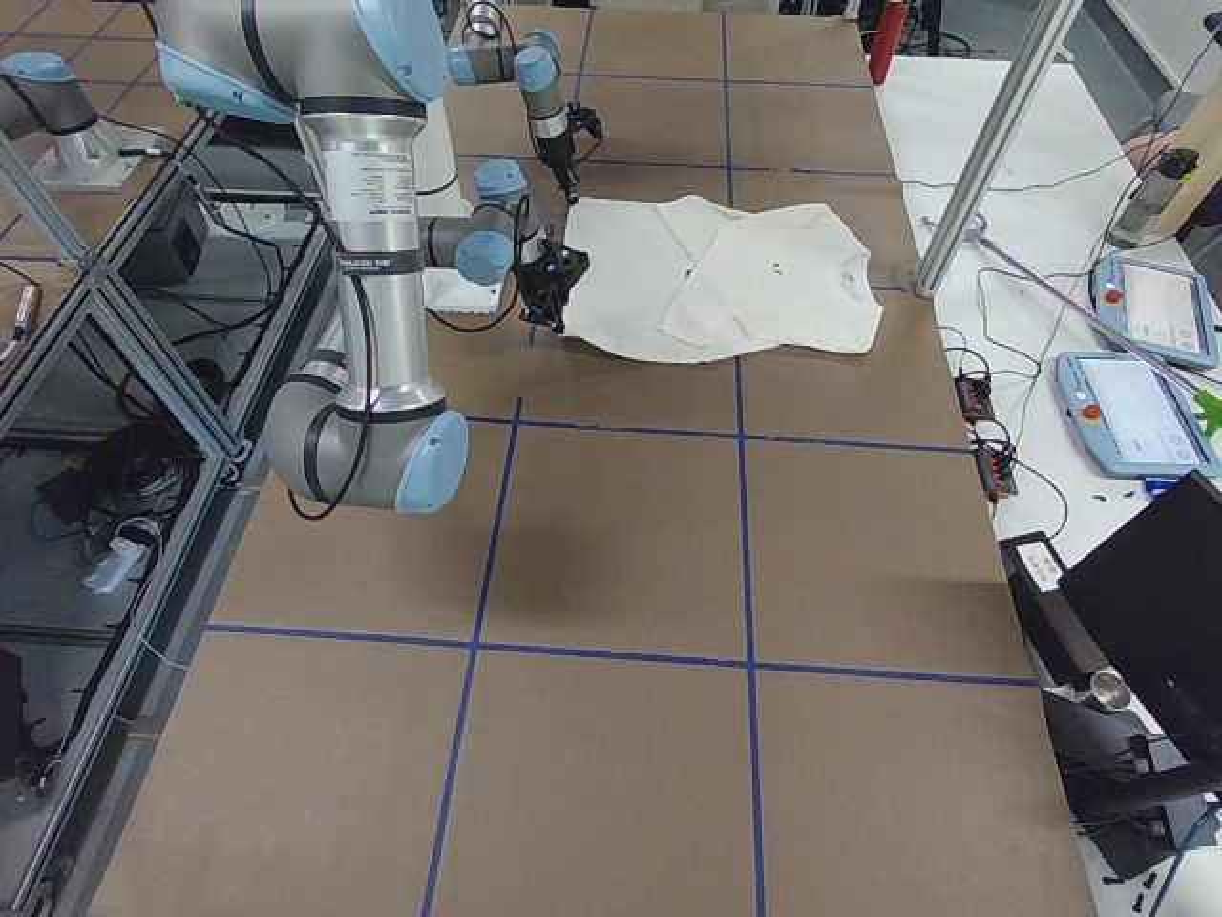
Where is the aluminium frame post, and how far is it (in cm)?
(1047, 35), 102.4 cm
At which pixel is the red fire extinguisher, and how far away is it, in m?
(883, 56), 2.067 m
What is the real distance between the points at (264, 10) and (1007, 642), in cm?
117.6
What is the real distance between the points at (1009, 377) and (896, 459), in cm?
44.6
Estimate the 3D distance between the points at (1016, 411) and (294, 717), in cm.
137.7
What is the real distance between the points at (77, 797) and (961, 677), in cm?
187.3
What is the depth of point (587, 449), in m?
1.221
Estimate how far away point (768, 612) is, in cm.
105.4
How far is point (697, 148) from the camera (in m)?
1.749
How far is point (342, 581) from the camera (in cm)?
108.1
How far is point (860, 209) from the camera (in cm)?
161.5
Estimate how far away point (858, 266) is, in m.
1.493
